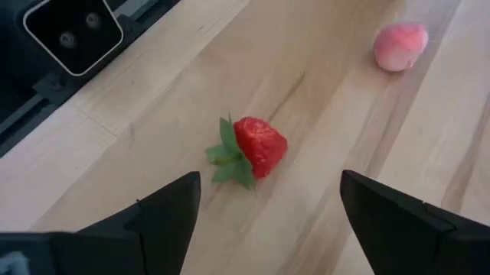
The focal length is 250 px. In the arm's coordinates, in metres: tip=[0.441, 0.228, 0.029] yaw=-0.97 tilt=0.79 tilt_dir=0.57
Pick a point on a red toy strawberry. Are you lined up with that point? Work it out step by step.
Red toy strawberry: pixel (259, 145)
Going straight down, the gripper lands at: (263, 195)
Gap right in the image ≈ -0.004 m
Gap up in the image ≈ 0.019 m
Image right, in the arm's axes = (cos(yaw), sin(yaw)) = (cos(-0.97), sin(-0.97)) = (0.565, -0.825)
Image up, in the arm's axes = (-sin(yaw), cos(yaw)) = (0.825, 0.565)
Move = gap right · image right + gap up · image up = -0.004 · (0.565, -0.825) + 0.019 · (0.825, 0.565) = (0.013, 0.014) m
Goal = tip + move = (0.441, 0.228) + (0.013, 0.014) = (0.454, 0.242) m
Distance to move = √(0.013² + 0.014²) = 0.019 m
Lined up (within 0.02 m)? 0.019 < 0.02, so yes
